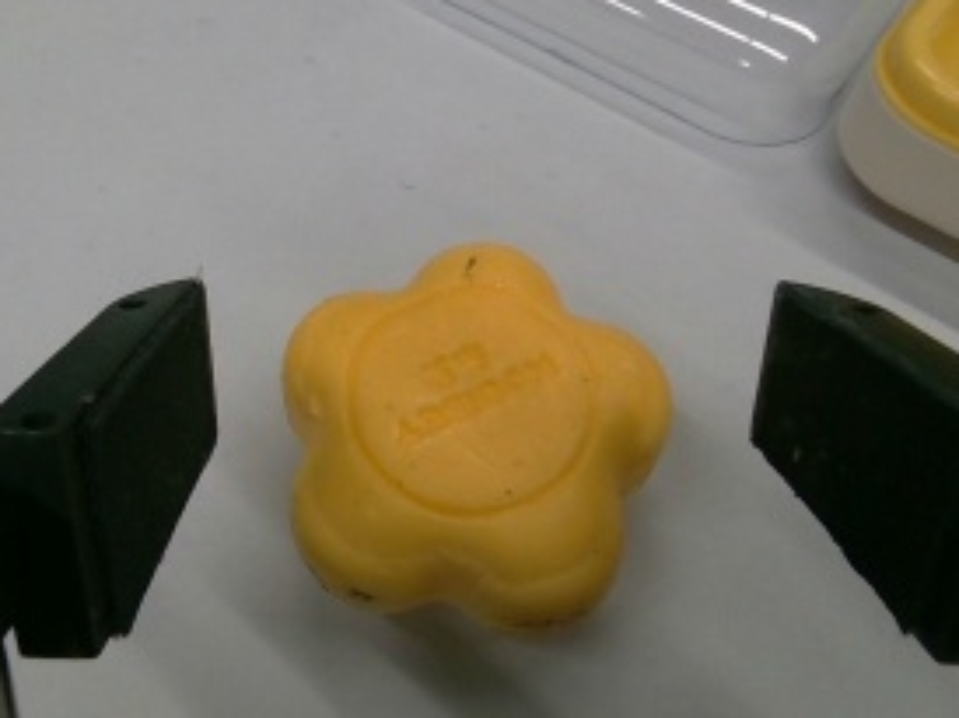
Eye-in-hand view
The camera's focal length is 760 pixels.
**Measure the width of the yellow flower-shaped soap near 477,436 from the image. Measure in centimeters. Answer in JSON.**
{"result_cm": 5.9}

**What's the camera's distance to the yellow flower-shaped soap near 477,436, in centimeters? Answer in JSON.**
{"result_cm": 11.1}

